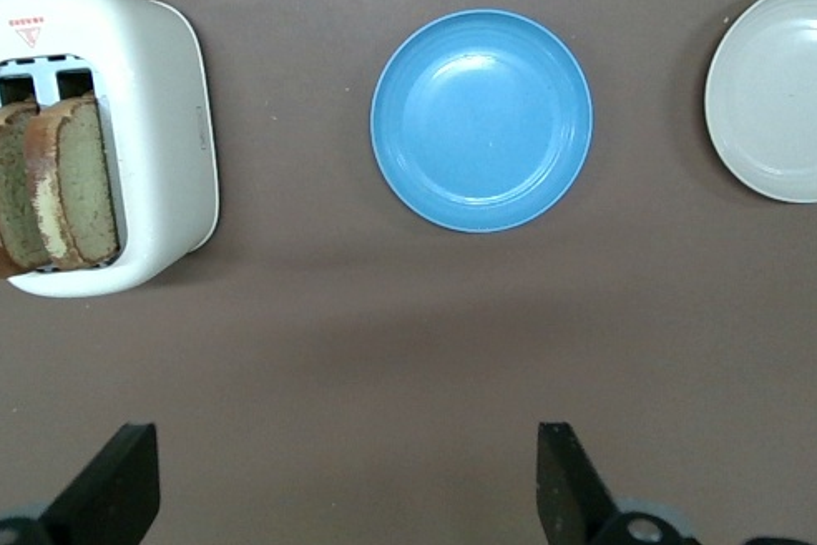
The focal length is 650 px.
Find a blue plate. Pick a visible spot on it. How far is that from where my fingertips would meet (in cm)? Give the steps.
Where the fingertips would meet: at (350, 436), depth ~ 16.4 cm
Blue plate: at (482, 102), depth ~ 59.3 cm
Ahead = object depth - fingertip depth = 59.3 - 16.4 = 42.9 cm
Right of the fingertips ~ 9.5 cm
Down from the fingertips ~ -14.6 cm
Distance = sqrt(ahead**2 + right**2 + down**2) = sqrt(42.9**2 + 9.5**2 + (-14.6)**2) = 46.3 cm
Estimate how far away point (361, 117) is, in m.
0.602
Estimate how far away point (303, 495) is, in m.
0.666
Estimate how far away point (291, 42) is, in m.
0.591
